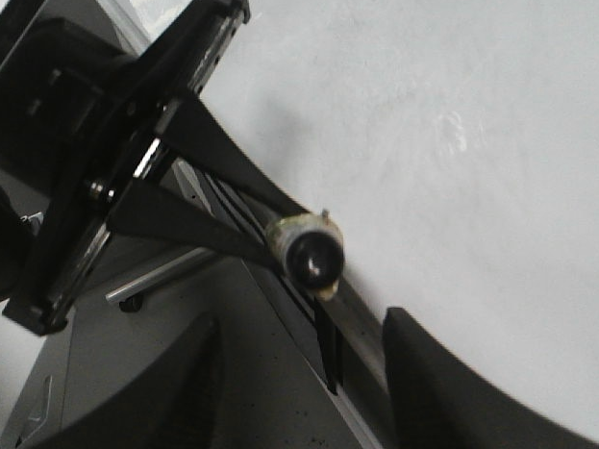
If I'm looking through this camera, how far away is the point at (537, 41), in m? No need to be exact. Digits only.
0.20
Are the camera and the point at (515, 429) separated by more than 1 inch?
yep
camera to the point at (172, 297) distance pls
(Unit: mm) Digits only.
1305
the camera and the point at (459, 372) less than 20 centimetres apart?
yep
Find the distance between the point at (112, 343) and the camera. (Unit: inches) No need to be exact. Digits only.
51
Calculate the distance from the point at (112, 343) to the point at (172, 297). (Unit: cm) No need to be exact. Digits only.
20
